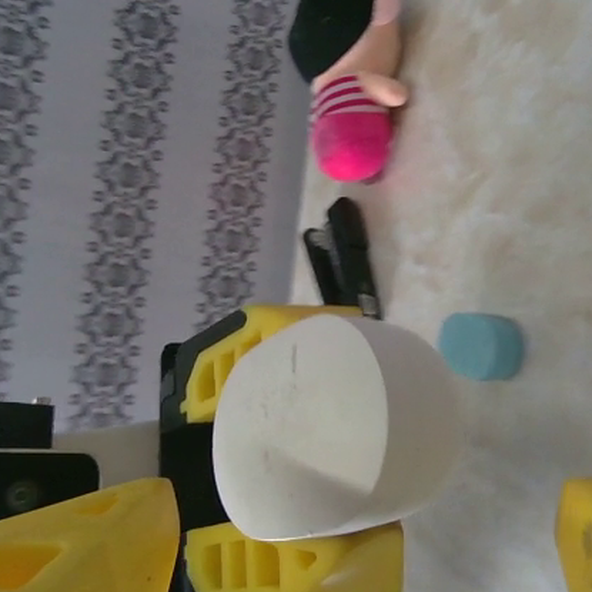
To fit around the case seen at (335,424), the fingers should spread 4 centimetres.
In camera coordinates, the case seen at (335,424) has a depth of 10 centimetres.
